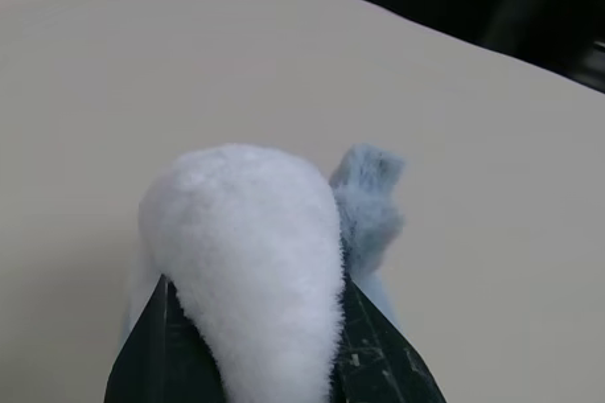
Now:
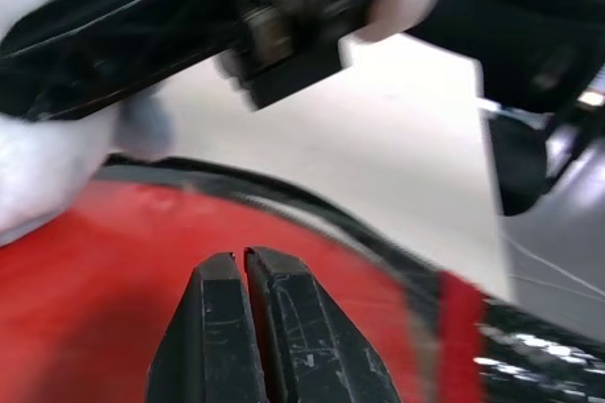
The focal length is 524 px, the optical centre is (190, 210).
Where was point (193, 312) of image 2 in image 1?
on the gripper
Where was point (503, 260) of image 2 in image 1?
out of view
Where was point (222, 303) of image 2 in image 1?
on the gripper
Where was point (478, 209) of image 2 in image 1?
out of view
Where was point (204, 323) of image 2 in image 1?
on the gripper
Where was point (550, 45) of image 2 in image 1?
out of view
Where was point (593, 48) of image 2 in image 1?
out of view
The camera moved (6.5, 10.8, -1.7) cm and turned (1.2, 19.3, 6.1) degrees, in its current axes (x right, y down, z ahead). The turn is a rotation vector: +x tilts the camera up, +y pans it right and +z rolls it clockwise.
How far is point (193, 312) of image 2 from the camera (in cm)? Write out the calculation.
In image 1: it moves with the camera, so can't triangulate
Depth by eye ≈ 7.4 cm
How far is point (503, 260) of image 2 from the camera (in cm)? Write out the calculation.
In image 1: out of view, so can't triangulate
Depth by eye ≈ 22.9 cm
